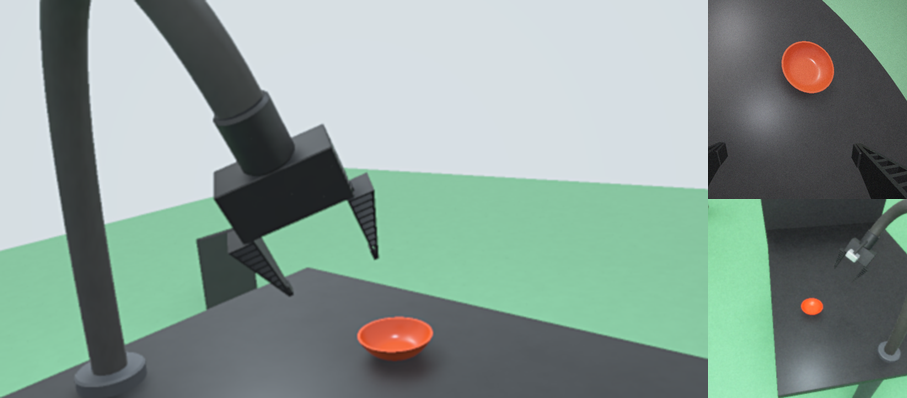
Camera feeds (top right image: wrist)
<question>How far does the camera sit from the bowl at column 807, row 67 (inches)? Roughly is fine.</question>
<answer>About 12 in.</answer>
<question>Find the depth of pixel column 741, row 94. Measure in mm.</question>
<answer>About 266 mm.</answer>
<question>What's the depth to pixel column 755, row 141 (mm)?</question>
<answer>About 260 mm.</answer>
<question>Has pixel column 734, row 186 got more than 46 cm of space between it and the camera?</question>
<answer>No.</answer>
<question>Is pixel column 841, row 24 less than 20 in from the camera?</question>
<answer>Yes.</answer>
